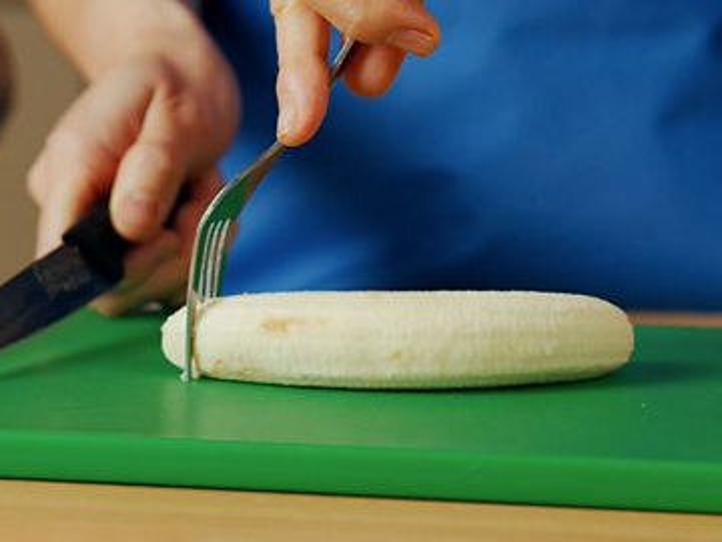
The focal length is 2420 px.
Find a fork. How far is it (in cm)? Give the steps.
Location: (221, 227)
Edges: (181, 376), (345, 39)
Span in pixels = √((345 − 181)² + (376 − 39)²) = 375 px
Actual span ≈ 13.4 cm
Depth = focal length × actual span ÷ span in pixels = 2420 × 13.4 ÷ 375 = 86.5 cm
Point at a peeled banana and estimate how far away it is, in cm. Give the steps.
Location: (404, 336)
Edges: (163, 340), (632, 336)
Span in pixels = √((632 − 163)² + (340 − 336)²) = 469 px
Actual span ≈ 15.5 cm
Depth = focal length × actual span ÷ span in pixels = 2420 × 15.5 ÷ 469 = 80.0 cm
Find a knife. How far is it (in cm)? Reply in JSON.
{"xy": [39, 292], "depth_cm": 89.2}
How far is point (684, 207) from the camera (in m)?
1.06
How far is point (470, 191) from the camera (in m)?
1.07
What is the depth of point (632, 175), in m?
1.05
